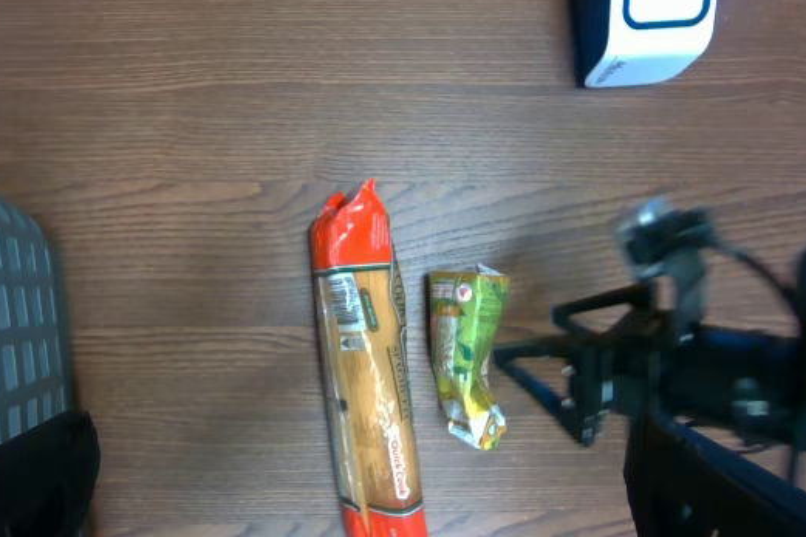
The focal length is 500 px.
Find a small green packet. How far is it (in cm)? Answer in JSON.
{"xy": [469, 290], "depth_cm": 37.8}
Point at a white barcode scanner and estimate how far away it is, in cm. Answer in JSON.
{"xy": [645, 19], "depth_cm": 39.5}
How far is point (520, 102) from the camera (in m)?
0.453
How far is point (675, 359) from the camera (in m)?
0.276
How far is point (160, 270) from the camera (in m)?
0.420
